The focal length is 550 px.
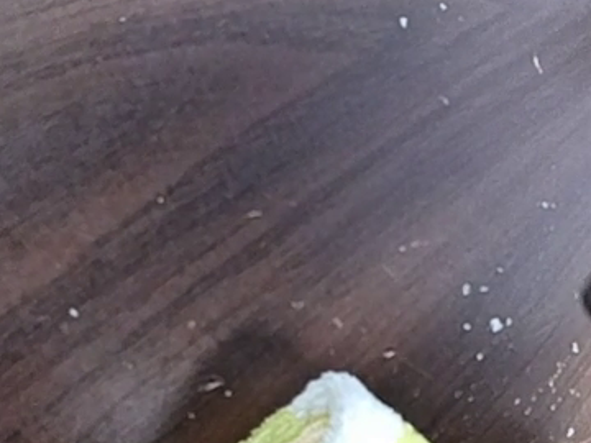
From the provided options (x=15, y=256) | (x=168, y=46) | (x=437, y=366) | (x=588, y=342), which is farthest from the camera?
(x=588, y=342)

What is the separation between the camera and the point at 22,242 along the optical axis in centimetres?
9.1

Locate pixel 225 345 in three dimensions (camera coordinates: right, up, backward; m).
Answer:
(-0.014, -0.024, -0.107)

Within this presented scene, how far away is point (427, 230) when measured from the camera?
14.0cm

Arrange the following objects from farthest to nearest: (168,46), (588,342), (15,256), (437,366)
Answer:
(588,342), (437,366), (168,46), (15,256)

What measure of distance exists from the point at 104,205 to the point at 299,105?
0.05 meters

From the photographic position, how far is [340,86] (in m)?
0.14

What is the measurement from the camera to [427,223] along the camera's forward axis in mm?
141

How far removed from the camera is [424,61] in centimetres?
15.3

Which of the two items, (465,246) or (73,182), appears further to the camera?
(465,246)

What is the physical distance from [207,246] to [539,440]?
0.12 metres

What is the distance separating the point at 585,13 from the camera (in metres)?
0.22

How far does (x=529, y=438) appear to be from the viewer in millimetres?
148

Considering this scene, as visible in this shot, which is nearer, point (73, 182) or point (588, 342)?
point (73, 182)

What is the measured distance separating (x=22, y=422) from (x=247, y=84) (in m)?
0.08

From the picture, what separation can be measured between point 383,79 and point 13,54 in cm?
9.0

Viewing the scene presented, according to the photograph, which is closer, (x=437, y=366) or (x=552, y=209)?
(x=437, y=366)

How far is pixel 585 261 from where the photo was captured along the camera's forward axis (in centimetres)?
17.9

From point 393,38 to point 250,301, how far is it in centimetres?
8.5

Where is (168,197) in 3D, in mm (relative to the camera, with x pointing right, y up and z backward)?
(-25, 5, -107)

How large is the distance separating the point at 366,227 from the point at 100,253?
0.06m

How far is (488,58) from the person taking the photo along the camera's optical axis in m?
0.17

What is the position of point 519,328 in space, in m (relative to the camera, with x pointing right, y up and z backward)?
(0.067, -0.031, -0.153)
